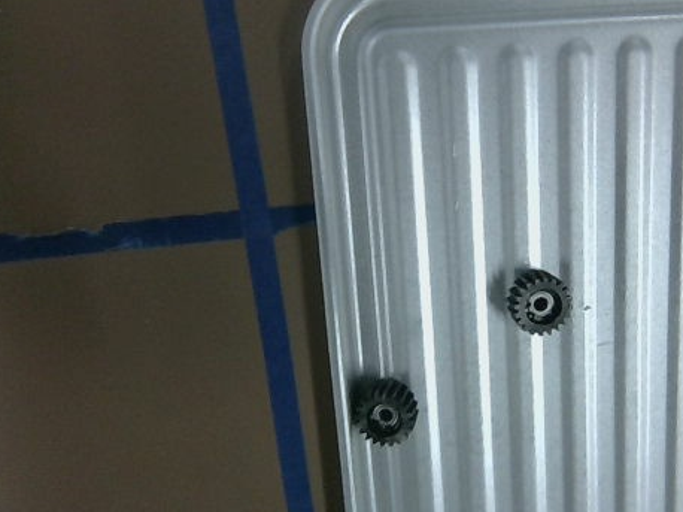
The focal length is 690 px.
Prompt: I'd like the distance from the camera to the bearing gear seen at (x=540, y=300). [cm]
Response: Looks like 24.8 cm.

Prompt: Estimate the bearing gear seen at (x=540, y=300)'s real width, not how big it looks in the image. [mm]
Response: I'd estimate 22 mm.

